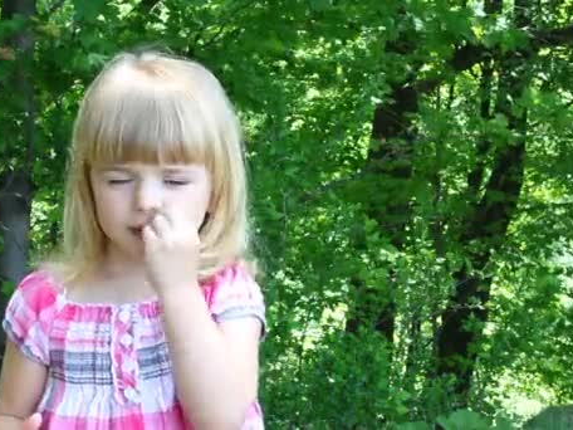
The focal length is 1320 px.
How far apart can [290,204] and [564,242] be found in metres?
4.44

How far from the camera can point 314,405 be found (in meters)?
4.40

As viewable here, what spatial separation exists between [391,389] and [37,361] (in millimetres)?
2691

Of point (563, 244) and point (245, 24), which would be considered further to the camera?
point (563, 244)

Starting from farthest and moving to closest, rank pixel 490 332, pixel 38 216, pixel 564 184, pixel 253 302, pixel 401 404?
pixel 564 184
pixel 490 332
pixel 38 216
pixel 401 404
pixel 253 302

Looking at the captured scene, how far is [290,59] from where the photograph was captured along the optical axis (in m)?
5.80

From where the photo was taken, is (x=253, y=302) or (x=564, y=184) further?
(x=564, y=184)

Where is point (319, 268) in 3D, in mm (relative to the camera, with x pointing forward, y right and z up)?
(4792, 121, -194)

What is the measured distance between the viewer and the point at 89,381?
1.82 metres

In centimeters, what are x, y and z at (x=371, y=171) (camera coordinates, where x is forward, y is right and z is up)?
(654, 42, 22)

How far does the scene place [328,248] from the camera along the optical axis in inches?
190

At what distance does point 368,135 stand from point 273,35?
2.52m

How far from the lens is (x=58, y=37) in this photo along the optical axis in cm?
430

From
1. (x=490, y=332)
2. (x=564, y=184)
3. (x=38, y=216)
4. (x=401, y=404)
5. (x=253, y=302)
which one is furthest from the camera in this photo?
(x=564, y=184)

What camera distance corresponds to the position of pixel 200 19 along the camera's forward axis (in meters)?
4.74

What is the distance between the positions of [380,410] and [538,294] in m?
3.02

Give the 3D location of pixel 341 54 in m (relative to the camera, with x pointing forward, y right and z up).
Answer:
(6.11, 0.25, 0.74)

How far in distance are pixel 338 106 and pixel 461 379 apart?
1378mm

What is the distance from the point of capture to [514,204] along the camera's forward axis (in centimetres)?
908

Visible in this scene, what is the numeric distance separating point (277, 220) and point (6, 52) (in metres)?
1.06

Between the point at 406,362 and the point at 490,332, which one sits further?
the point at 490,332

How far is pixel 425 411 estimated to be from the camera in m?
4.66

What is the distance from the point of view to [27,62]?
4.41 m
